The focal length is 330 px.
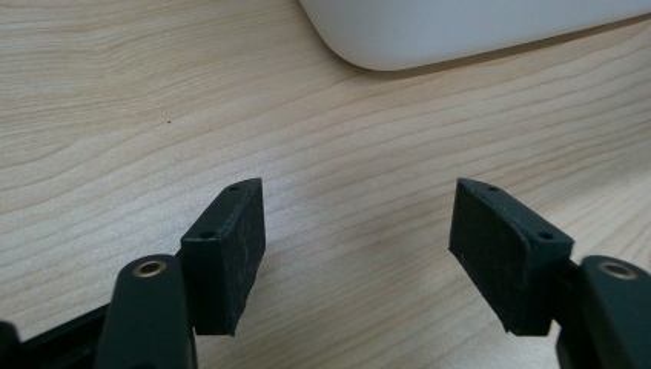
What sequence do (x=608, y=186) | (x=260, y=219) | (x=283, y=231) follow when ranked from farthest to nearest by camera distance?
(x=608, y=186), (x=283, y=231), (x=260, y=219)

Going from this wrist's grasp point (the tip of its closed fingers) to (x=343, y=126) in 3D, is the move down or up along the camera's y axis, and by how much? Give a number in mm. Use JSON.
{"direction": "up", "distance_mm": 31}

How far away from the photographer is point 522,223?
0.235ft

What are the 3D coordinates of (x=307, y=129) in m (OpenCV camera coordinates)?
(-0.007, -0.023, 0.140)

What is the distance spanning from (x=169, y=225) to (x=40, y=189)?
48 mm

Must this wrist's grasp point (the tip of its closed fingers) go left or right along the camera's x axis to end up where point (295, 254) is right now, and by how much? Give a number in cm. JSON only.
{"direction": "left", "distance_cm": 2.1}

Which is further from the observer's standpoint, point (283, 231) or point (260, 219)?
point (283, 231)

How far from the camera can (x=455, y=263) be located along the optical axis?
11.9 centimetres

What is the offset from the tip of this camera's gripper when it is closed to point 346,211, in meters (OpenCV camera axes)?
(-0.003, 0.003, 0.012)

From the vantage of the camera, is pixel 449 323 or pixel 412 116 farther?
pixel 412 116

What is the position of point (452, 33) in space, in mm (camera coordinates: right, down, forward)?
(52, -62, 136)

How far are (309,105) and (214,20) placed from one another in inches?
2.77

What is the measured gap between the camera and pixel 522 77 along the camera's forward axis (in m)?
0.167

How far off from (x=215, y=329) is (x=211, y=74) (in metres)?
0.116

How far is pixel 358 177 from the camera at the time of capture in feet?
0.431

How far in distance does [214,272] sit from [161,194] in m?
0.066

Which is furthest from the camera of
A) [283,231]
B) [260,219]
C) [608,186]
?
[608,186]

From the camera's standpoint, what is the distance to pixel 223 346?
10.0 centimetres

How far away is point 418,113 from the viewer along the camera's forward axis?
0.150 m

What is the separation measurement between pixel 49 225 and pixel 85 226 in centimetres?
1.1

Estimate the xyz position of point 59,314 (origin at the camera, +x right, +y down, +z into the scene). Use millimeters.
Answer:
(-80, 39, 100)

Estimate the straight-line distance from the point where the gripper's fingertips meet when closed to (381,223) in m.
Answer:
0.017

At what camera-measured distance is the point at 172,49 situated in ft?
0.504

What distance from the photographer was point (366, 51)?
5.38 inches

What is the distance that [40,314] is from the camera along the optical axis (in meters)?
0.099
